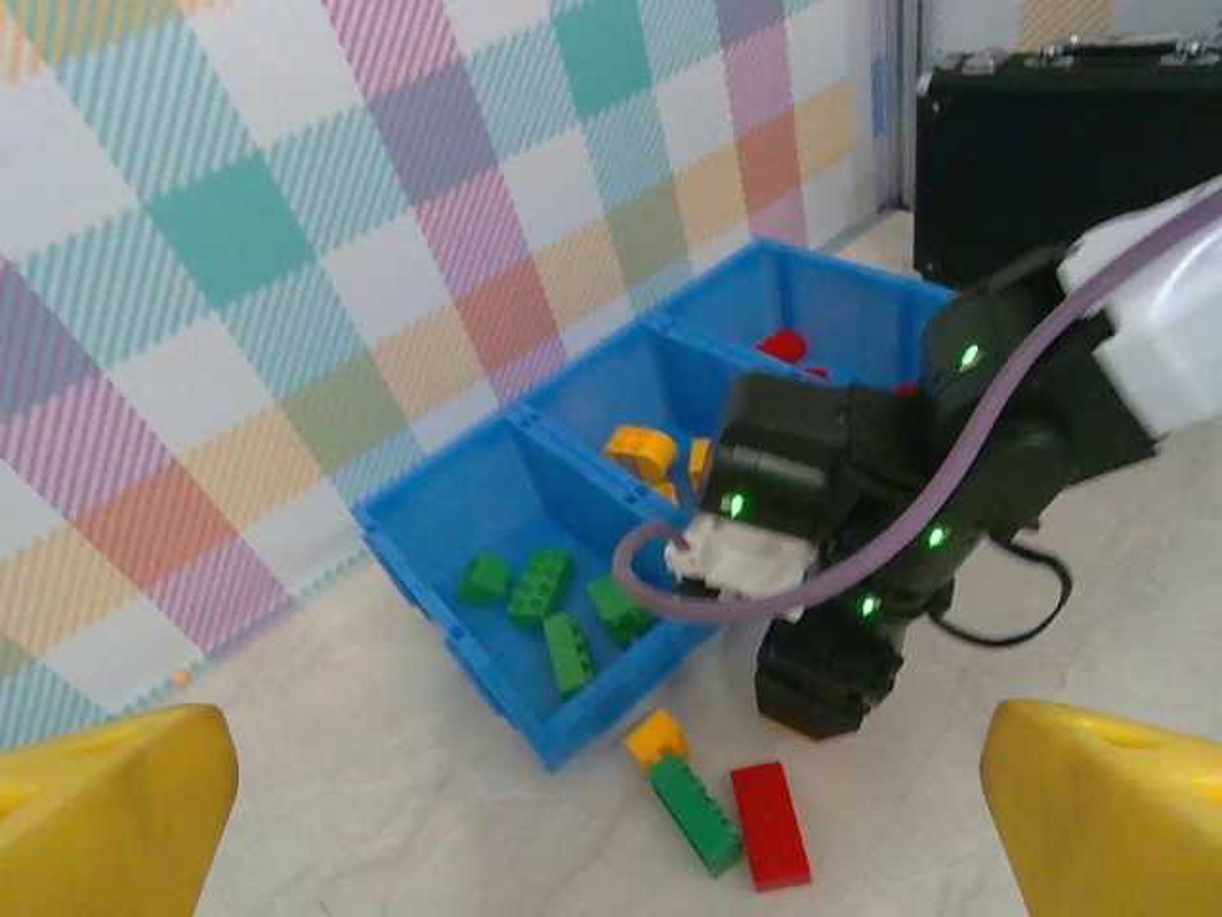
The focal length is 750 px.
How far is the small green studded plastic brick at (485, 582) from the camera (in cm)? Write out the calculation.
Physical size ≈ 4.0 cm
Edges: (485, 554), (485, 604)
Size in pixels = 604 - 554 = 50 px
Depth = focal length * physical size / size in pixels = 750 * 4.0 / 50 = 60.0 cm
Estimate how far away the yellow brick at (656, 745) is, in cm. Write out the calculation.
Physical size ≈ 3.3 cm
Edges: (637, 760), (679, 727)
Size in pixels = sqrt((679 - 637)^2 + (760 - 727)^2) = 53 px
Depth = focal length * physical size / size in pixels = 750 * 3.3 / 53 = 46.7 cm
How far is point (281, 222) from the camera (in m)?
0.565
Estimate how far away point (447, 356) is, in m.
0.695
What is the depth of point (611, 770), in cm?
48.7
